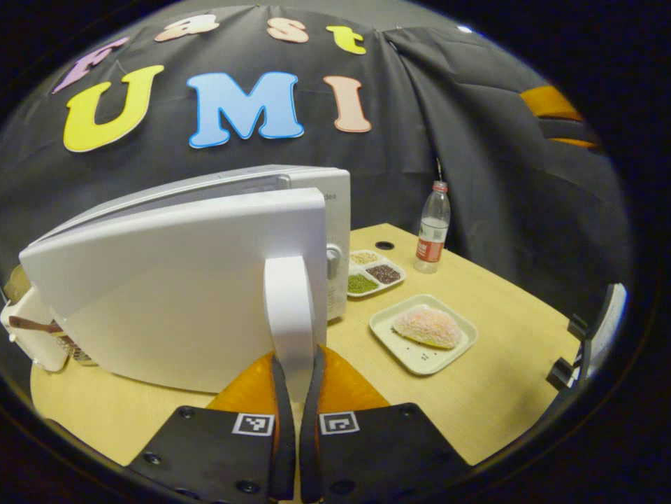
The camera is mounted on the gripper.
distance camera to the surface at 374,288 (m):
0.432
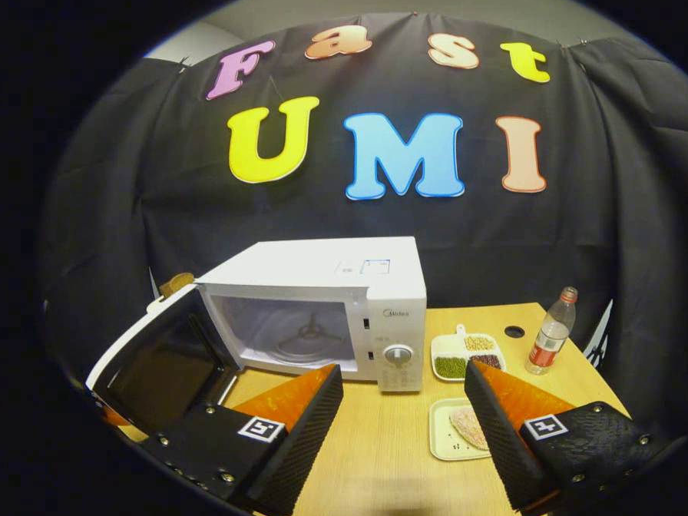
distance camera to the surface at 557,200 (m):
0.538
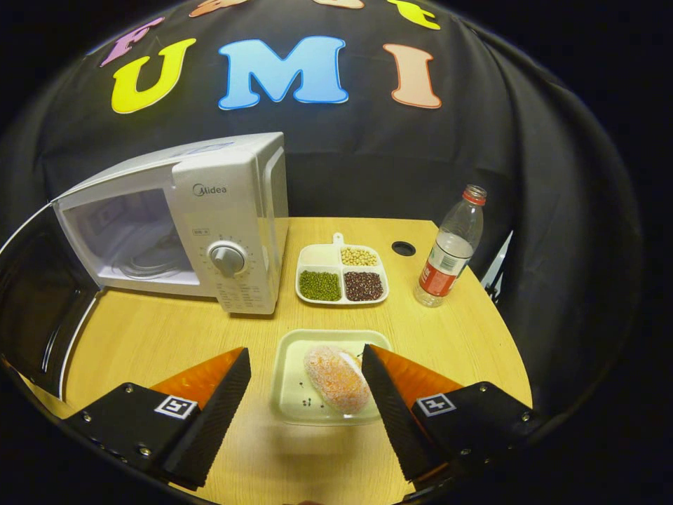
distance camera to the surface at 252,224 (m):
0.201
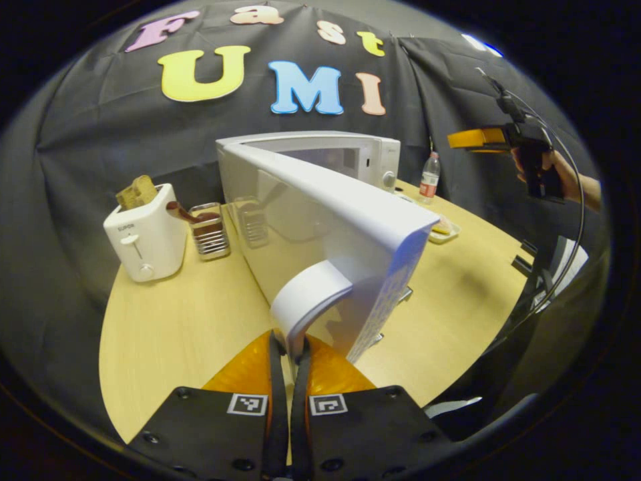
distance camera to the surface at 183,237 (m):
0.442
